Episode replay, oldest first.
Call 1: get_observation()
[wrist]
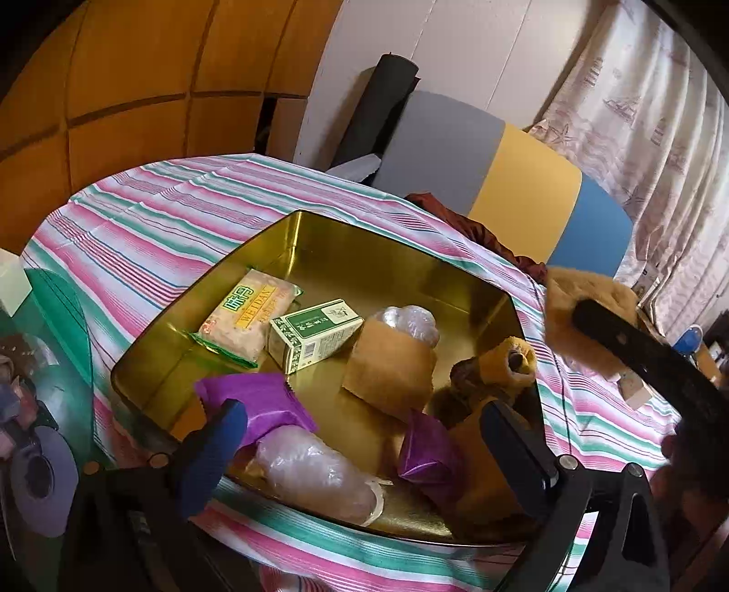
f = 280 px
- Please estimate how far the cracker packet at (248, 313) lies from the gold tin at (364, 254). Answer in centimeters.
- Approx. 16.2 centimeters
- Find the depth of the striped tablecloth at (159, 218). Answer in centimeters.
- Approx. 29.3 centimeters
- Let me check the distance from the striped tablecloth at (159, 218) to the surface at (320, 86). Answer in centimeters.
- Approx. 119.8 centimeters
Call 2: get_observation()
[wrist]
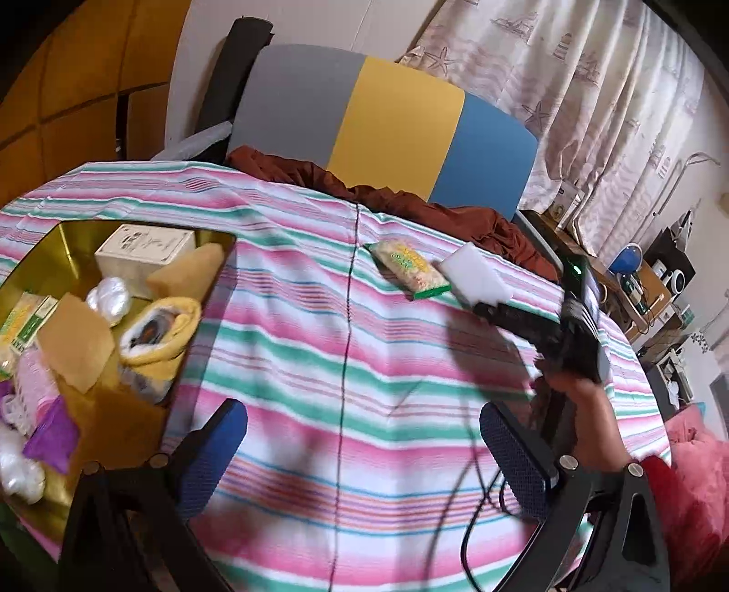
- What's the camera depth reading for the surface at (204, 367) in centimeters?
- Approx. 18.5 centimeters
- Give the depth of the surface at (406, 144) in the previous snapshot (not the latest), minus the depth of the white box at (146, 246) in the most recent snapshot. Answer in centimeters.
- 68.5 centimeters
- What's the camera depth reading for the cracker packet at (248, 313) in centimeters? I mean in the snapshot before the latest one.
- Approx. 20.5 centimeters
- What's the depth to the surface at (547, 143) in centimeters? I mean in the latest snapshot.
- Approx. 87.0 centimeters
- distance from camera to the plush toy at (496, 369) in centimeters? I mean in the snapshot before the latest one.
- Approx. 19.0 centimeters
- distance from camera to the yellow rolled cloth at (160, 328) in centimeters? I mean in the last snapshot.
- Approx. 13.7 centimeters
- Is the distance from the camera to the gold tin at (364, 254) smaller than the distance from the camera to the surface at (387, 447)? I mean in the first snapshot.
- No
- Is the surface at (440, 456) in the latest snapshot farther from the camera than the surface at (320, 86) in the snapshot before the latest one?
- No
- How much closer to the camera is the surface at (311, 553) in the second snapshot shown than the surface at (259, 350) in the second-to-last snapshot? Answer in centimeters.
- 6.9 centimeters
